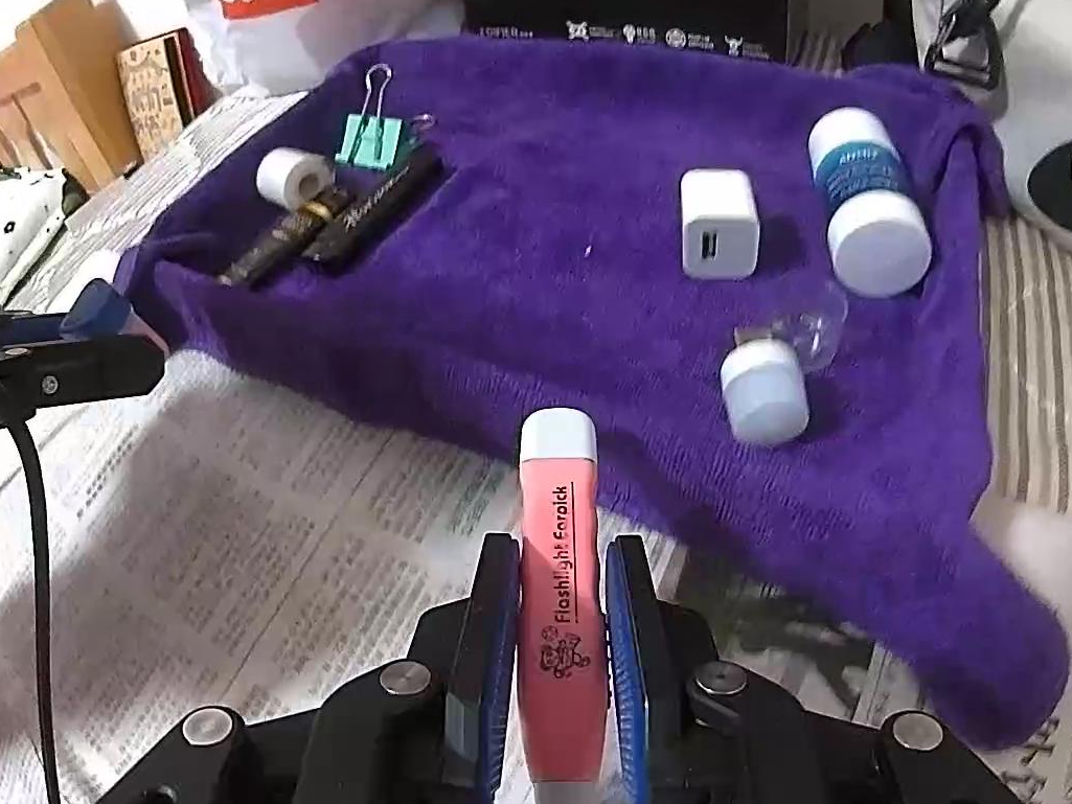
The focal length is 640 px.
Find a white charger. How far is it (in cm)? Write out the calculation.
Position in the image: (720, 214)
Edge pixels: (682, 224), (759, 223)
Span in the image = sqrt((759 - 682)^2 + (224 - 223)^2) = 77 px
True span ≈ 2.6 cm
Depth = focal length * true span / span in the image = 640 * 2.6 / 77 = 21.6 cm
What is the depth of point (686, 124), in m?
0.281
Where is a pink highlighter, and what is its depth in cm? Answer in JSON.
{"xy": [563, 629], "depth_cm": 11.0}
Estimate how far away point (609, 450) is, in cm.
15.5
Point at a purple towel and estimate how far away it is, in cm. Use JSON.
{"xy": [534, 285], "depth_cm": 23.3}
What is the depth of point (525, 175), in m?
0.279
